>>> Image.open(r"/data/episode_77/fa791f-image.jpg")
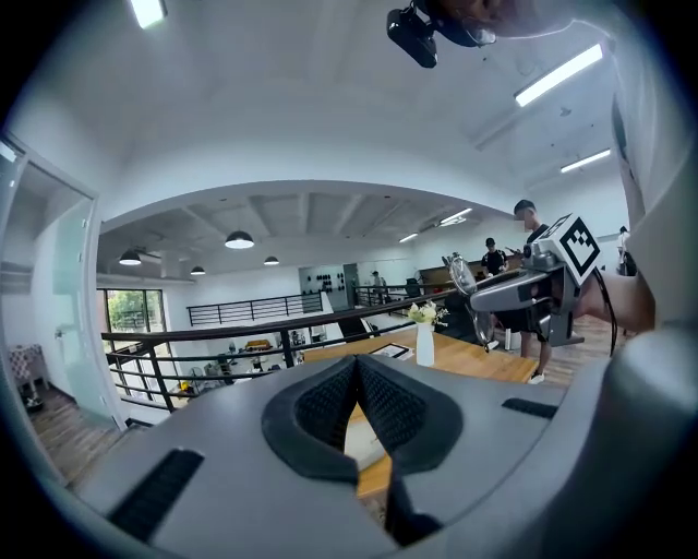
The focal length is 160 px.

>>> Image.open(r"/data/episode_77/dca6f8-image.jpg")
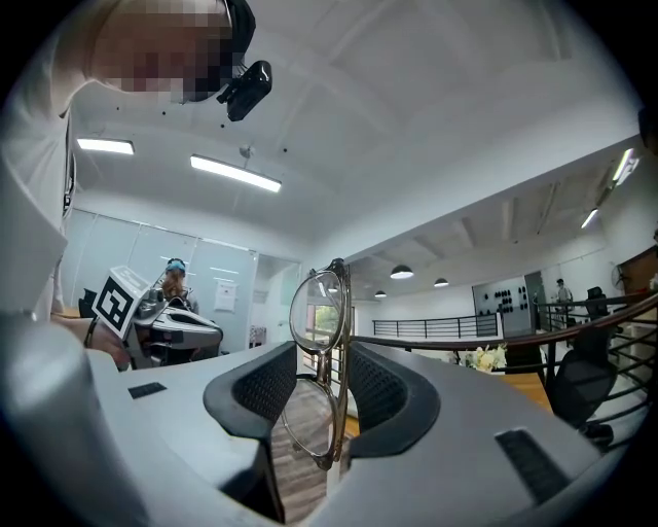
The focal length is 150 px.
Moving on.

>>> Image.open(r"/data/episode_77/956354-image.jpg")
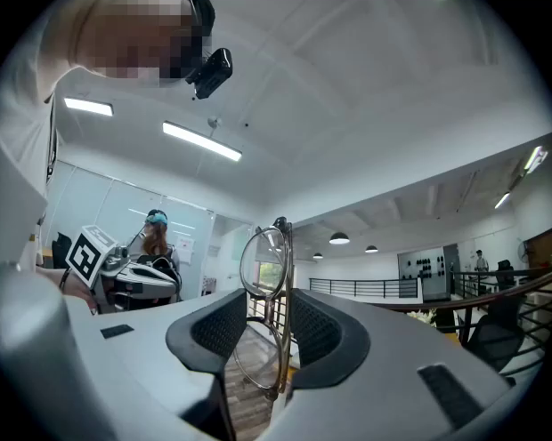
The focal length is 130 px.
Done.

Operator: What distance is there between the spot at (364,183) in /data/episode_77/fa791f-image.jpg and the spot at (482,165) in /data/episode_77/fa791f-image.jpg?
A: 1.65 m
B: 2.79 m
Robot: B
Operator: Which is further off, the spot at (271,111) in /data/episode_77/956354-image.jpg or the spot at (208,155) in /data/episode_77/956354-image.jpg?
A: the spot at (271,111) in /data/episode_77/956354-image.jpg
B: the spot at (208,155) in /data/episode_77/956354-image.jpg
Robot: B
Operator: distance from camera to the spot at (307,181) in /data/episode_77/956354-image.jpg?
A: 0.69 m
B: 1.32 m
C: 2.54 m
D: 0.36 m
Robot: C
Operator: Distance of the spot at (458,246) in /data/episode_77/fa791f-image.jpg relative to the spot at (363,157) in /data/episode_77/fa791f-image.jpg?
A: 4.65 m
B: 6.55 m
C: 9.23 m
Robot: B
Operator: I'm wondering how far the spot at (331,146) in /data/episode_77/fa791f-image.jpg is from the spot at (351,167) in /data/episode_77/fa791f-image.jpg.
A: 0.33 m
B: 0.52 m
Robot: A
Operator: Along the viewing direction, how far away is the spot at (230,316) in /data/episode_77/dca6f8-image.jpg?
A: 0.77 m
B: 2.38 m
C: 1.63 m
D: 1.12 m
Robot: B
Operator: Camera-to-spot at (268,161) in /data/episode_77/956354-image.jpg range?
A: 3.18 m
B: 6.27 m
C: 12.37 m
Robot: A
